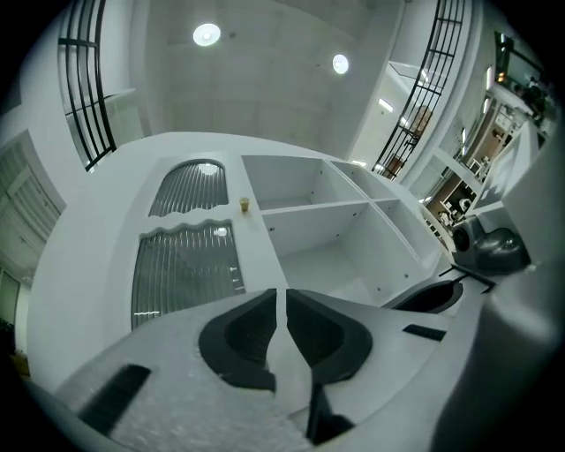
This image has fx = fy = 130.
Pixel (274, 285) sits 7.1 inches from the camera.
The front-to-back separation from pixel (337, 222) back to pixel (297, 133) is 129.8 inches.
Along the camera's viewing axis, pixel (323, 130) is 149.3 inches out.
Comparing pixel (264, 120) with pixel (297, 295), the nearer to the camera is pixel (297, 295).
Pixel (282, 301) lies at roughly 6.4 inches from the camera.
